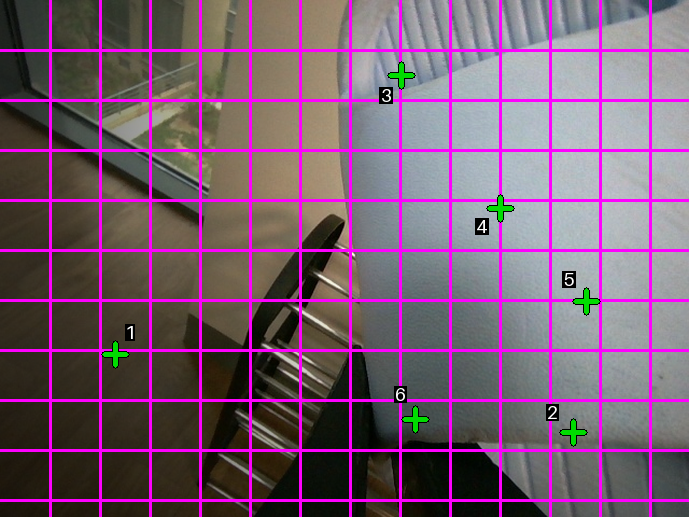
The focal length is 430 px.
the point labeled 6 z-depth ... 6.8 centimetres.
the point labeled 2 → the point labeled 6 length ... 2.3 centimetres.
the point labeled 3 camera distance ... 11.2 centimetres.
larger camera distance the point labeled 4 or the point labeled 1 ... The point labeled 1.
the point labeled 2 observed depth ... 6.0 centimetres.
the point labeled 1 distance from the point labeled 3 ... 86.3 centimetres.
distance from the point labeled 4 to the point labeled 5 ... 2.0 centimetres.
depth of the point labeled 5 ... 6.6 centimetres.
